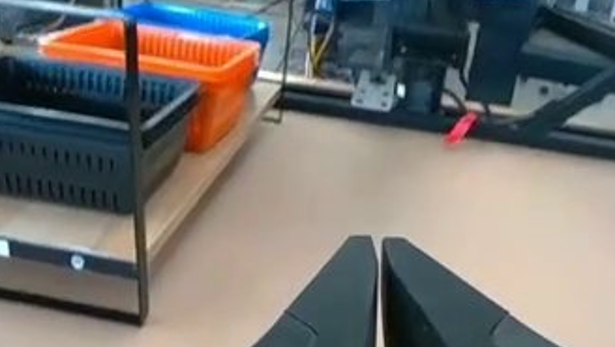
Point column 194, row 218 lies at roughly 48.6 centimetres from the camera.
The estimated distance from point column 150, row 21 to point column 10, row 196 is 29.6 centimetres.
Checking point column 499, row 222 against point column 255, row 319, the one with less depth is point column 255, row 319.
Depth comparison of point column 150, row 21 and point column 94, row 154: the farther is point column 150, row 21.
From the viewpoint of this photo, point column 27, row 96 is 46.3 centimetres away.
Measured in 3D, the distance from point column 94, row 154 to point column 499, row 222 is 35.1 centimetres.
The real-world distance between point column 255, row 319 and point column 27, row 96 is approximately 25.0 centimetres.
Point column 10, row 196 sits 38.5 centimetres from the camera.
